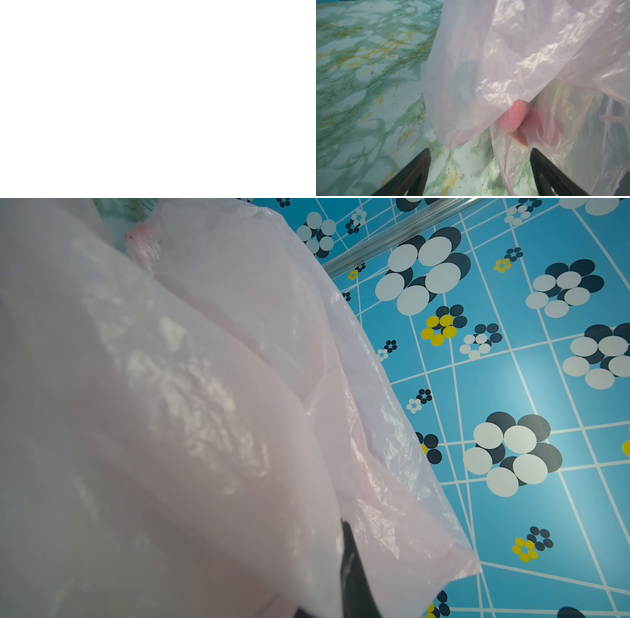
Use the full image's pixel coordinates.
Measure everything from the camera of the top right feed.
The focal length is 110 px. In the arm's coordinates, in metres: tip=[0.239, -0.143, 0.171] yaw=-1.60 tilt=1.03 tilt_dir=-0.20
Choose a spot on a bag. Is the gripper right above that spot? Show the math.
Bag: pixel (503, 51)
Where the gripper would land: (458, 158)
Offset right in the image ≈ -0.004 m
Offset up in the image ≈ 0.044 m
Image right, in the arm's axes = (cos(yaw), sin(yaw)) = (cos(-1.60), sin(-1.60)) = (-0.029, -1.000)
Image up, in the arm's axes = (-sin(yaw), cos(yaw)) = (1.000, -0.029)
Move = offset right * image right + offset up * image up = -0.004 * (-0.029, -1.000) + 0.044 * (1.000, -0.029) = (0.044, 0.003) m
Goal = tip + move = (0.239, -0.143) + (0.044, 0.003) = (0.283, -0.140) m
Length of the move = sqrt(0.044^2 + 0.003^2) = 0.044 m
Lined up (within 0.02 m)? 0.044 >= 0.02, so no
